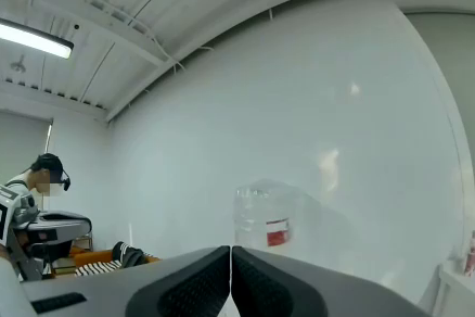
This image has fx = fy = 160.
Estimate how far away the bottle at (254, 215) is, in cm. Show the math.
Physical span ≈ 22.3 cm
Opposite edges: (234, 214), (289, 217)
Span in pixels = √((289 - 234)² + (217 - 214)²) = 55 px
Depth = focal length × physical span / span in pixels = 160 × 22.3 / 55 = 64.9 cm
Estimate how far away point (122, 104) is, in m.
2.07
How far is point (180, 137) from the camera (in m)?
1.43
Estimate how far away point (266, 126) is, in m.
1.00
